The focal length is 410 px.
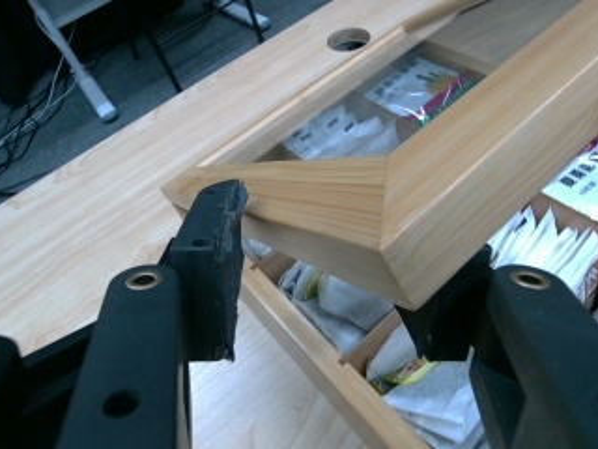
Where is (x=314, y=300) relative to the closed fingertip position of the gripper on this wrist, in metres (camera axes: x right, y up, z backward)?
(0.003, -0.040, -0.115)

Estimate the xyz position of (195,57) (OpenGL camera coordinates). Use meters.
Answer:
(-0.463, 0.745, -1.787)

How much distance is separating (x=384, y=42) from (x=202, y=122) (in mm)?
202

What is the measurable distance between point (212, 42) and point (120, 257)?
1.752 metres

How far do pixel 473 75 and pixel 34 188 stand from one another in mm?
417

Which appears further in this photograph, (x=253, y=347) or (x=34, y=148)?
(x=34, y=148)

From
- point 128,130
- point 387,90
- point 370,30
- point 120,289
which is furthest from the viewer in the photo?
point 370,30

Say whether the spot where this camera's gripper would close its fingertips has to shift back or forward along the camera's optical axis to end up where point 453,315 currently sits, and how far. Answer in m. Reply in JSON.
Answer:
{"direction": "back", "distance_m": 0.026}

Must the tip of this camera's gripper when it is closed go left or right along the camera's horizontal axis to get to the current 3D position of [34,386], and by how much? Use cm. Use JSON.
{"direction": "left", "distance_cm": 5.0}

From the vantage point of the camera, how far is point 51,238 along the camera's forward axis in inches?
14.16

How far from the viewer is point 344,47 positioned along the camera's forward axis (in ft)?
1.519

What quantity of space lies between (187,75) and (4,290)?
61.33 inches

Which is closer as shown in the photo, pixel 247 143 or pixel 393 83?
pixel 247 143

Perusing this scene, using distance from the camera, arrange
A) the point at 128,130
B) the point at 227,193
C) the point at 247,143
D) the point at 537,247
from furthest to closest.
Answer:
the point at 128,130 > the point at 247,143 > the point at 537,247 > the point at 227,193

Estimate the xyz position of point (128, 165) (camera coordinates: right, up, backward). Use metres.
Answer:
(-0.172, 0.059, -0.402)

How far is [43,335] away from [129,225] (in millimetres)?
109

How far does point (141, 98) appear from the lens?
1666mm

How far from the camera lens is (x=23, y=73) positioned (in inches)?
69.87

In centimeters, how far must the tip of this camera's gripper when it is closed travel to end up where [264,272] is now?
11.6

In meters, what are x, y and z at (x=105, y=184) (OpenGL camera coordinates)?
(-0.190, 0.039, -0.391)

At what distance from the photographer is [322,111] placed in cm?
29.2

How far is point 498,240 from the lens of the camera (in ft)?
0.669

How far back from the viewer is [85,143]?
5.052 feet

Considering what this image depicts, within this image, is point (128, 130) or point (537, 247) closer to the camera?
point (537, 247)

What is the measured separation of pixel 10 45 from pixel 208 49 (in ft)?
2.791

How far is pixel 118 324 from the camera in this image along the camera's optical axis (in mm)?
63

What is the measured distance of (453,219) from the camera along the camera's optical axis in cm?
7.5
